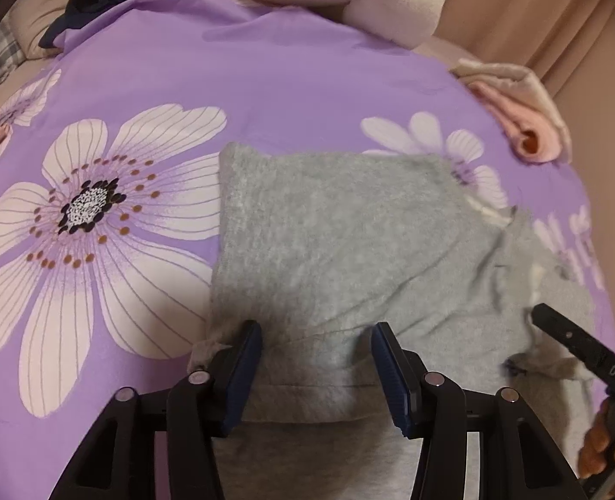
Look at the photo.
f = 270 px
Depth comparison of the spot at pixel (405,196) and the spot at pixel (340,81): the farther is the spot at pixel (340,81).
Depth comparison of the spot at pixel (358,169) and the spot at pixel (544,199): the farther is the spot at pixel (544,199).
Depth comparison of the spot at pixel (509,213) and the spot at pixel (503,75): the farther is the spot at pixel (503,75).
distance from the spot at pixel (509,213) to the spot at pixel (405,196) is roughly 192 mm
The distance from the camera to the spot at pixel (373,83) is 300 mm.
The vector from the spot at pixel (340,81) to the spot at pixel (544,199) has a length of 415 mm.
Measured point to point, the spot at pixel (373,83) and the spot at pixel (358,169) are 183 mm apart.
